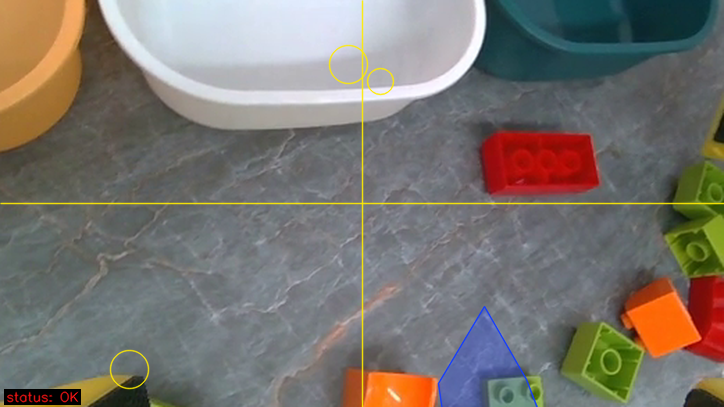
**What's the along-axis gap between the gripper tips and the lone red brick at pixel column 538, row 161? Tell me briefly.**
0.218 m forward.

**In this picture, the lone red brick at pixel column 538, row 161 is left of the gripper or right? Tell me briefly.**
Right, as far as I can tell.

